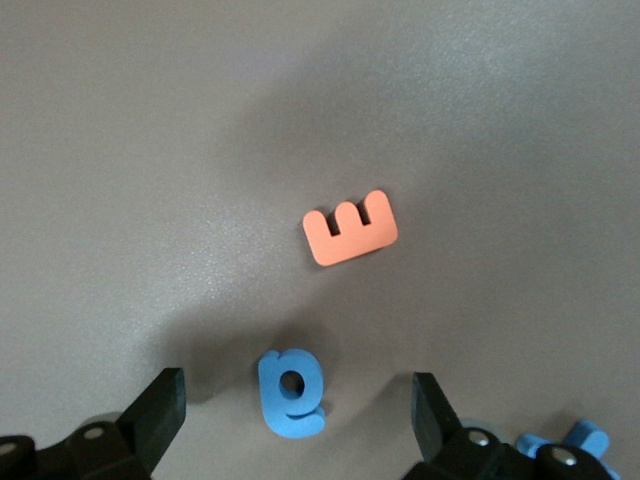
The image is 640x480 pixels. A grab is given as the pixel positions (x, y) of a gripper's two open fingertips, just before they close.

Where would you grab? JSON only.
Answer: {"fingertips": [[332, 175], [367, 281]]}

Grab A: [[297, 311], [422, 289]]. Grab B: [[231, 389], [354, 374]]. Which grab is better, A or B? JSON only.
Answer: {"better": "B", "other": "misses"}

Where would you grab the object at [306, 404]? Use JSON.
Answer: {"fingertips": [[234, 390], [352, 388]]}

